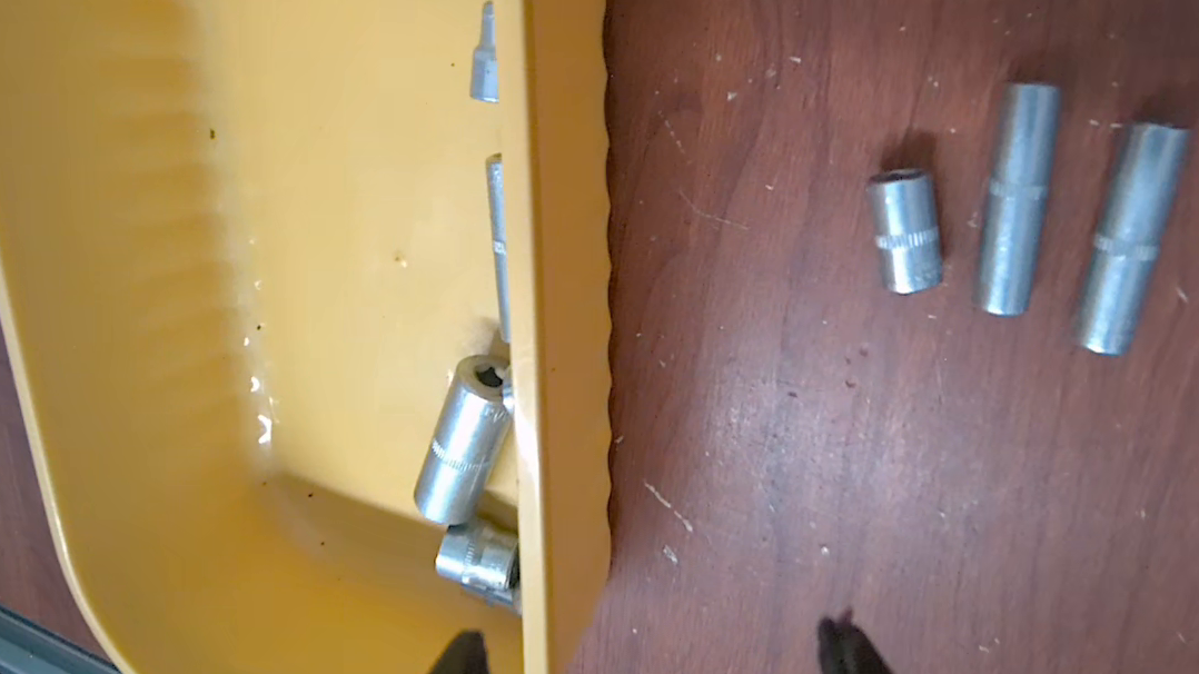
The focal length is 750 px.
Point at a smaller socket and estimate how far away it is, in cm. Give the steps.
Position in the image: (903, 195)
Opposite edges: (897, 170), (917, 292)
Apparent span = √((917 - 897)² + (292 - 170)²) = 124 px
Physical span ≈ 2.6 cm
Depth = focal length · physical span / apparent span = 750 · 2.6 / 124 = 15.7 cm
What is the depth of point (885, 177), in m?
0.166
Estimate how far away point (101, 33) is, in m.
0.212
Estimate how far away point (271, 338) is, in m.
0.254
